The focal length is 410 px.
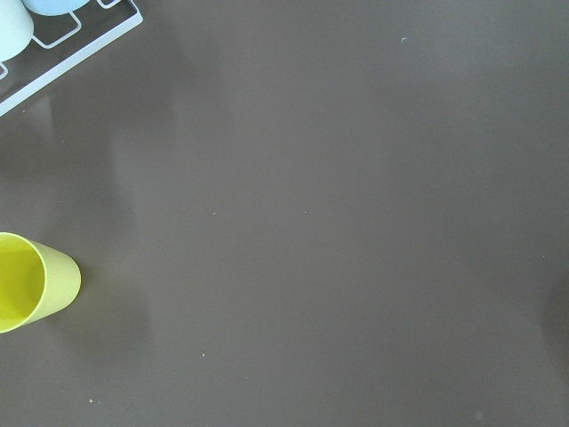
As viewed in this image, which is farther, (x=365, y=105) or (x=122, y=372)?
(x=365, y=105)

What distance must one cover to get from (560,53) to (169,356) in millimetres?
508

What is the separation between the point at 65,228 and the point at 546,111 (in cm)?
50.0

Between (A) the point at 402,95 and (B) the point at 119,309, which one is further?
(A) the point at 402,95

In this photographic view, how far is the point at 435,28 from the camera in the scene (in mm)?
441

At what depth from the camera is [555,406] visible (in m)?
0.387

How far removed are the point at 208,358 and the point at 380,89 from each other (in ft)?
1.038

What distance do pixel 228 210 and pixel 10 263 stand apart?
7.89 inches

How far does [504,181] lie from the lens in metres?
0.418

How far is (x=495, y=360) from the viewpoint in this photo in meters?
0.391

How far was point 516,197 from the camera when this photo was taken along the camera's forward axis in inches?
16.37

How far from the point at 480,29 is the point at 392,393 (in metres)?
0.386

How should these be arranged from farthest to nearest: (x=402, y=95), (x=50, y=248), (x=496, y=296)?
(x=402, y=95), (x=496, y=296), (x=50, y=248)

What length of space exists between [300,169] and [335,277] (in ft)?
0.365

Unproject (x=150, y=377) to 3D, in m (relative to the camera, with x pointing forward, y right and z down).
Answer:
(0.380, -0.123, 0.148)

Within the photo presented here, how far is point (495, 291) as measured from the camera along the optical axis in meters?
0.401

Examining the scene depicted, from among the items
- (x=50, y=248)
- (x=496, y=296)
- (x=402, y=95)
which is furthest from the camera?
(x=402, y=95)

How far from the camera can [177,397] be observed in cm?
37.8

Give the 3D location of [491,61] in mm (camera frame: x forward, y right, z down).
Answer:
(437, 219, -163)

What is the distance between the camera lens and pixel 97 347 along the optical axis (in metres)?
0.382

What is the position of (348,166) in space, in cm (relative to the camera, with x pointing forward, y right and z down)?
(41.5, 6.4, -4.9)

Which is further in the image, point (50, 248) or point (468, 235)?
point (468, 235)

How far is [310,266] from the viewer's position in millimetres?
399
